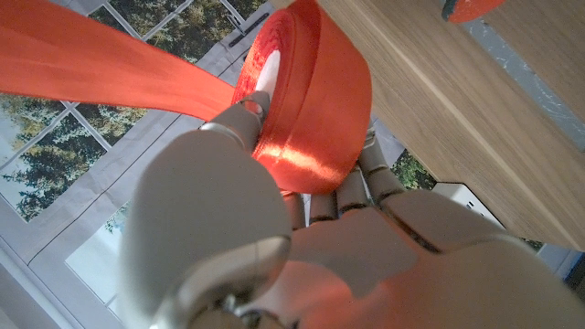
farther from camera (the surface at (523, 175) vs the surface at (495, 57)): surface at (523, 175)
the surface at (523, 175) distance from the surface at (418, 35) (m): 0.272
the surface at (451, 191) distance from viewpoint (m): 0.458
viewer distance to the surface at (409, 169) (m): 0.517
distance the surface at (98, 316) to the surface at (409, 169) (m): 0.743
